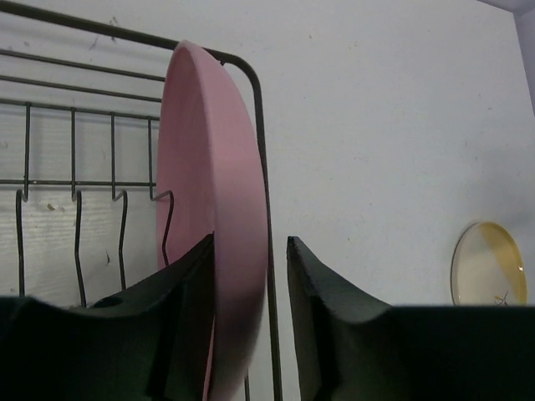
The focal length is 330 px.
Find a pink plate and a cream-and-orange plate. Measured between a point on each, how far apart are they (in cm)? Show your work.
Pink plate: at (227, 166), depth ≈ 12.4 cm
Cream-and-orange plate: at (487, 266), depth ≈ 55.4 cm
Difference in the image plane ≈ 41.3 cm
Depth difference = 55.4 - 12.4 = 43.0 cm
Straight-line distance = √(difference in the image plane² + depth difference²) = √(41.3² + 43.0²) = 59.6 cm
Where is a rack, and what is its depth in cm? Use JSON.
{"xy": [84, 183], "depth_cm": 28.2}
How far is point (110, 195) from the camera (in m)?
0.293
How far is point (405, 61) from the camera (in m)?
0.522
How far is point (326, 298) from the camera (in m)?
0.078
